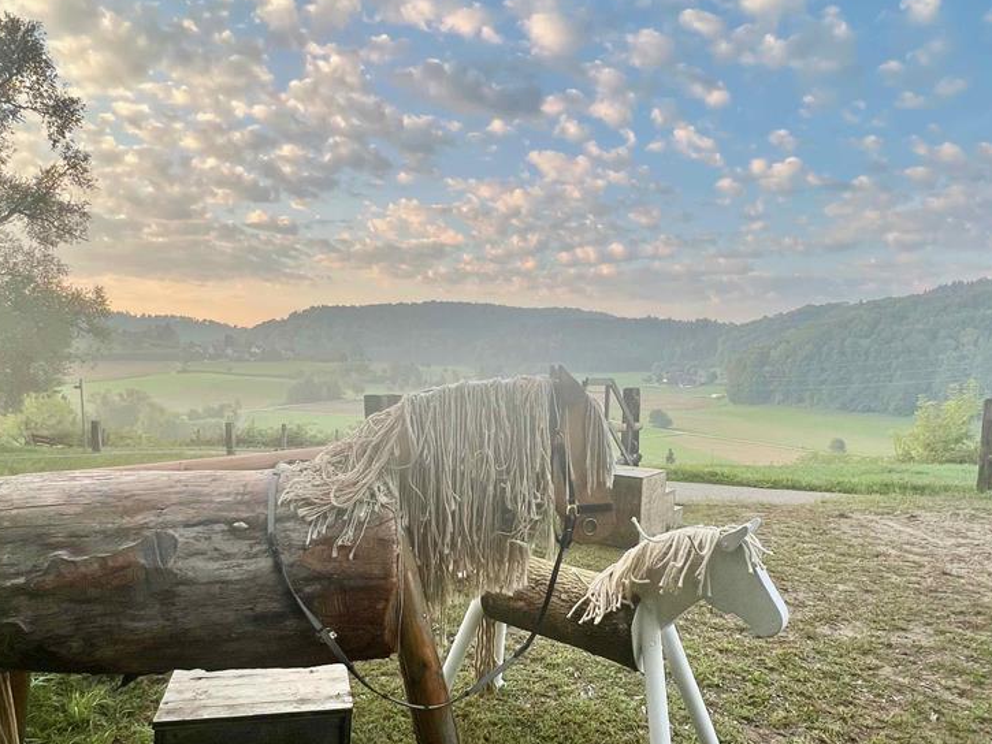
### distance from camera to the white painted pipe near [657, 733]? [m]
Around 1.76 m

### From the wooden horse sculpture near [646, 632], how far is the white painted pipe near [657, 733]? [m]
Around 0.24 m

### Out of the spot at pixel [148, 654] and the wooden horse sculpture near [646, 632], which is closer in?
The spot at pixel [148, 654]

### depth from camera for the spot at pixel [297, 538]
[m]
Around 1.28 m

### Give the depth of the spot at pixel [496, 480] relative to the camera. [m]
Around 1.43 m

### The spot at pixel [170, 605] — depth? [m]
Around 1.25 m

